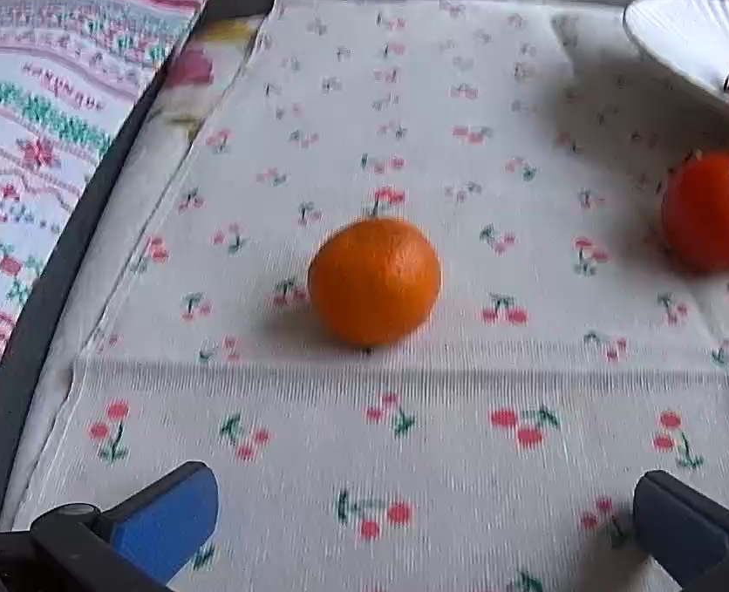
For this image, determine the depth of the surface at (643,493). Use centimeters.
It's 12.9 cm away.
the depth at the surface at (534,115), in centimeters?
The surface at (534,115) sits about 29.4 cm away.
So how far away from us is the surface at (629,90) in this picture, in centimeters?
Roughly 31.4 cm.
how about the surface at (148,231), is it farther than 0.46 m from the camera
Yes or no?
no
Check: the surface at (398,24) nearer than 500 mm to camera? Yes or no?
yes
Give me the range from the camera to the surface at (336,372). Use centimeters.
Looks like 18.2 cm.
